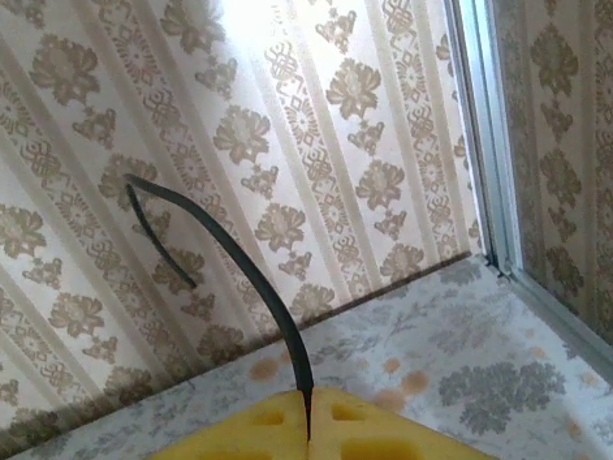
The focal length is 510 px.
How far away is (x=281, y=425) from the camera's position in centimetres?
7.7

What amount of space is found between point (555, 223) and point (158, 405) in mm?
563

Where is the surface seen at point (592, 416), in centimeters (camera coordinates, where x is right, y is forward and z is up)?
(28.0, 49.8, -18.2)

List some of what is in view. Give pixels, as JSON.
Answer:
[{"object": "black cable", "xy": [260, 286]}]

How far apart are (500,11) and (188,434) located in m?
0.61

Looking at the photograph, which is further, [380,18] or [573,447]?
[380,18]

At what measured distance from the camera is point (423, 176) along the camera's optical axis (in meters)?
0.68

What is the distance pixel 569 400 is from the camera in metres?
0.52

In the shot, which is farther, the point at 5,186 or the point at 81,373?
the point at 81,373

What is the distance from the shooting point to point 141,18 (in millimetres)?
503

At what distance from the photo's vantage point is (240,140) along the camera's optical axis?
1.933 feet

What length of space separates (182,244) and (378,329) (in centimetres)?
27.7

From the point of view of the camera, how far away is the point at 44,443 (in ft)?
2.28

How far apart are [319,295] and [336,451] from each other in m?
0.66

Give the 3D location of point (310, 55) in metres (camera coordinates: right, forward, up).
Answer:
(0.004, 0.563, 0.194)

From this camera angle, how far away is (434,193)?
693mm

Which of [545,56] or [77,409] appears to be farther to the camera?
[77,409]

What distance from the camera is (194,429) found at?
2.093 ft
